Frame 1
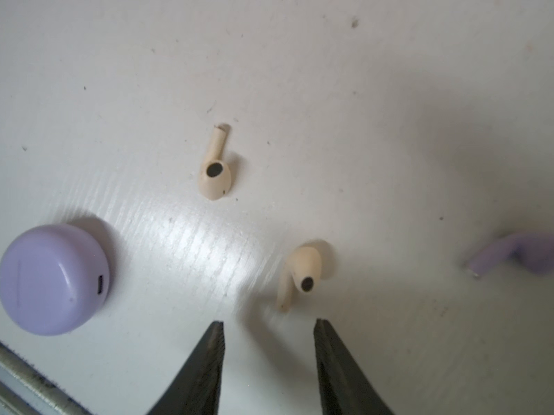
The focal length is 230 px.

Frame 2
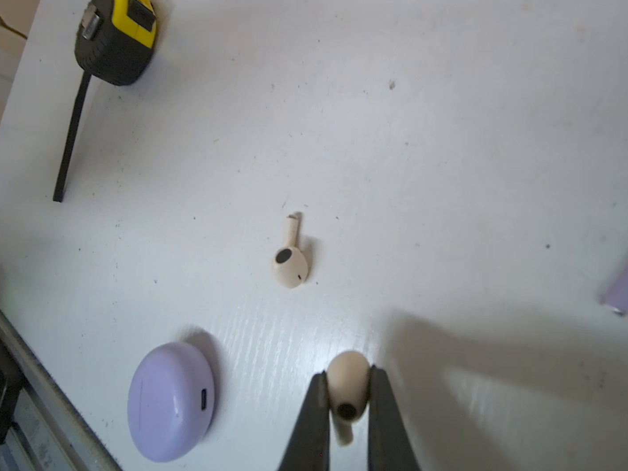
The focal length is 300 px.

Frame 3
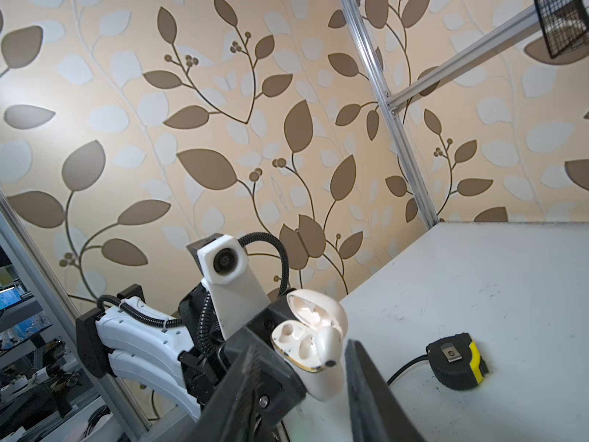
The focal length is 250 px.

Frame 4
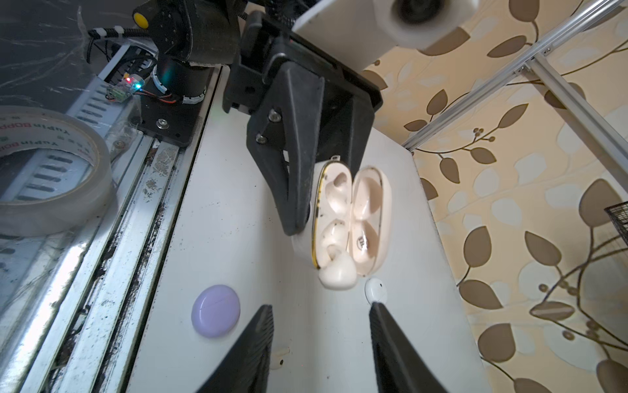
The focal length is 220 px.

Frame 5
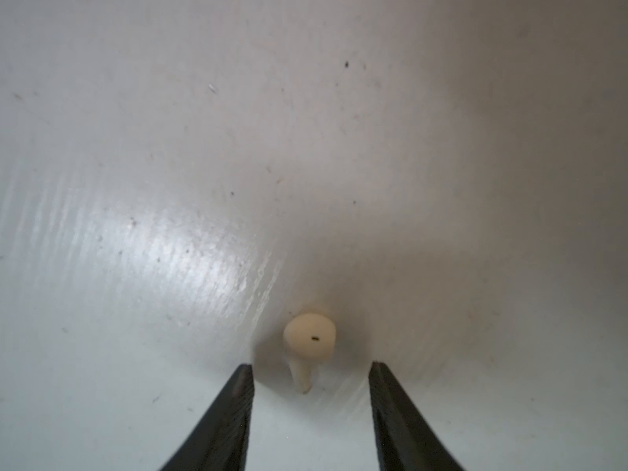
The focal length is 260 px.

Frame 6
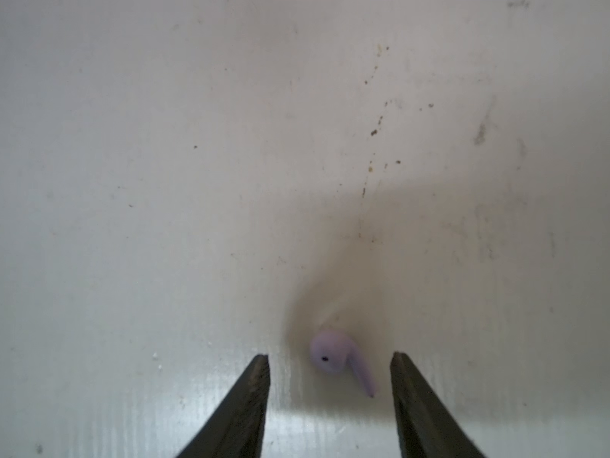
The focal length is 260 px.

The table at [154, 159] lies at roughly 12.2 cm from the camera.
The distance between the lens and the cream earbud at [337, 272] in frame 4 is 10.0 cm.
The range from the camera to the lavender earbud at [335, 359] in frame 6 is 11.1 cm.
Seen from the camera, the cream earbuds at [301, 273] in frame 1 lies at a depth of 9.9 cm.
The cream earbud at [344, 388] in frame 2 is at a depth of 8.8 cm.
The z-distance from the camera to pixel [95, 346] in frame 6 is 12.3 cm.
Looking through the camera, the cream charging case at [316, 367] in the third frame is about 13.7 cm away.
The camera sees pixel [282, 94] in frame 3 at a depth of 73.4 cm.
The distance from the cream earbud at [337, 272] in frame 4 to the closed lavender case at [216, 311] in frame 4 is 20.5 cm.
